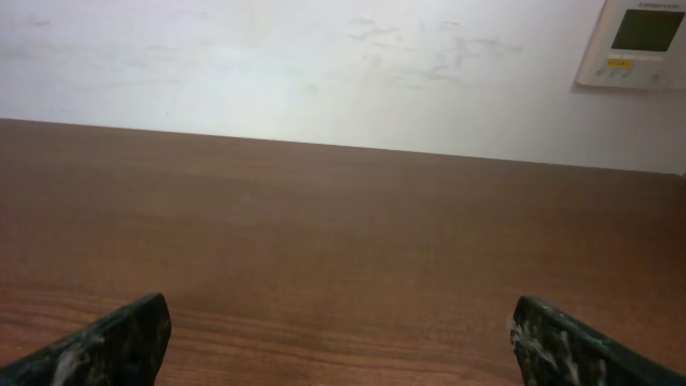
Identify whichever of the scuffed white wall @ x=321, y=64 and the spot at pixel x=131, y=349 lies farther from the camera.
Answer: Probably the scuffed white wall @ x=321, y=64.
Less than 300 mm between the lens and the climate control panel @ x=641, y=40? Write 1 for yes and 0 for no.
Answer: 0
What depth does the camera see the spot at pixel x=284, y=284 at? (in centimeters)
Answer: I'd say 33.4 cm.
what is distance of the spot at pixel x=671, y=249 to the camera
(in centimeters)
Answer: About 42.3 cm from the camera.
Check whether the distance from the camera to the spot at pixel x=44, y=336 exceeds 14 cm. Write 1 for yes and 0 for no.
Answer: 1
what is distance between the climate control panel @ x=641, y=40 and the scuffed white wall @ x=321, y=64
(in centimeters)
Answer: Approximately 47.5 cm.
